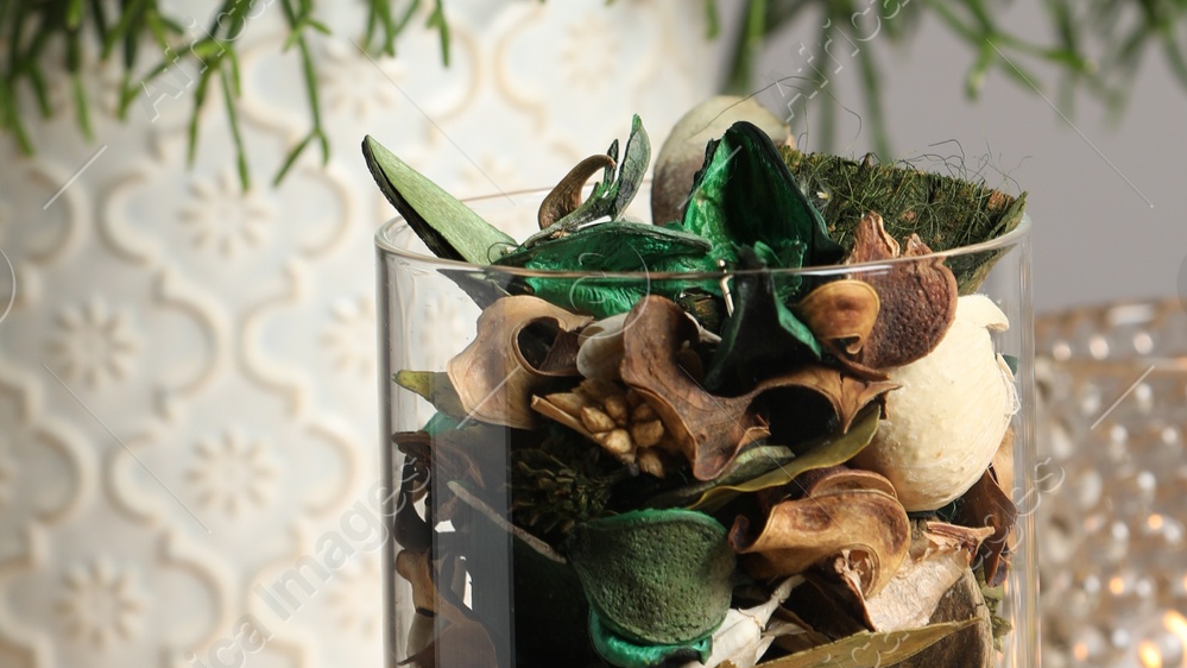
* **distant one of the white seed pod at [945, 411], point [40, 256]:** point [40, 256]
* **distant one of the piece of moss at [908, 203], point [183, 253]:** point [183, 253]
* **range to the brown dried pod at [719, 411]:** 0.577 meters
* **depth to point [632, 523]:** 0.573 meters
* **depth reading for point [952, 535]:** 0.598 meters
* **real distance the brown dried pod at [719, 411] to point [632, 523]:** 0.019 meters
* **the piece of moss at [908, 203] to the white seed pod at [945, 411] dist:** 0.043 meters
